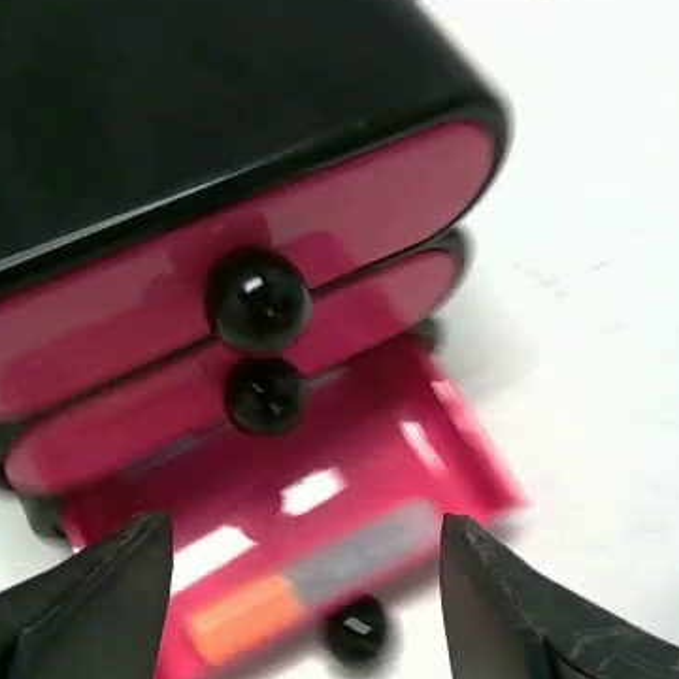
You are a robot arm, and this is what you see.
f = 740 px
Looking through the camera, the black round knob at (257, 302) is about twenty-one centimetres away.
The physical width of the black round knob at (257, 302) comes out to three centimetres.
